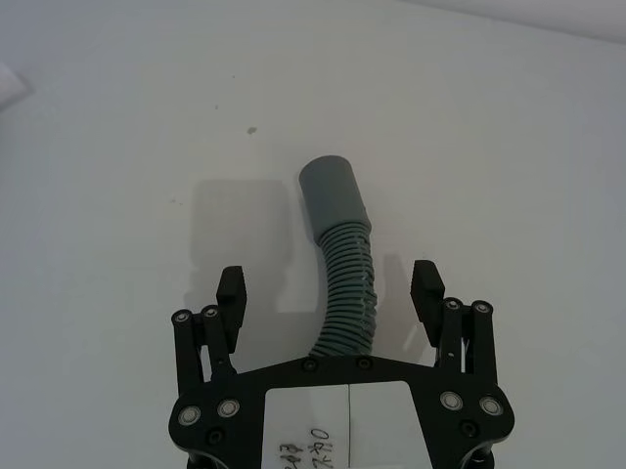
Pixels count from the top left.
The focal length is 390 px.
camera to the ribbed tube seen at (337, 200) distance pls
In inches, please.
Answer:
About 6.2 inches from the camera.
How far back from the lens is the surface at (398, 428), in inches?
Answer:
Approximately 3.9 inches.
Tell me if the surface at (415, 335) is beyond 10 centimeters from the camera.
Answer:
yes
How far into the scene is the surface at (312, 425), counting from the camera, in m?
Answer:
Roughly 0.100 meters.
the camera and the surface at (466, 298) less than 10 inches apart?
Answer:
yes
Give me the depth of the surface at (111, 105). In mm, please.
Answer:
That's 210 millimeters.
